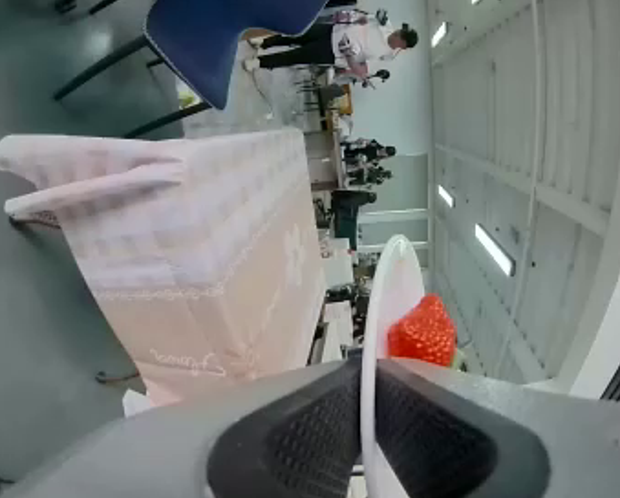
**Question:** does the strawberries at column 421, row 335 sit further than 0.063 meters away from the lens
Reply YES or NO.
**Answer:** YES

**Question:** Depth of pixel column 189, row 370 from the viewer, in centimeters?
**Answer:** Looking through the camera, pixel column 189, row 370 is about 51.3 centimeters away.

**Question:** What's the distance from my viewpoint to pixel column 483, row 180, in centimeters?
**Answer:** In camera coordinates, pixel column 483, row 180 has a depth of 350.9 centimeters.

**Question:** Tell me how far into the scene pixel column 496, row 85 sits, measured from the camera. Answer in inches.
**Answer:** The range from the camera to pixel column 496, row 85 is 103.6 inches.

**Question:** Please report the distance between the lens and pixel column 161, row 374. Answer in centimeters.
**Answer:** From where the picture was taken, pixel column 161, row 374 is about 55.1 centimeters away.

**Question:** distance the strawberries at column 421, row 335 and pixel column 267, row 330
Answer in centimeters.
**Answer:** The distance of the strawberries at column 421, row 335 from pixel column 267, row 330 is about 49.2 centimeters.

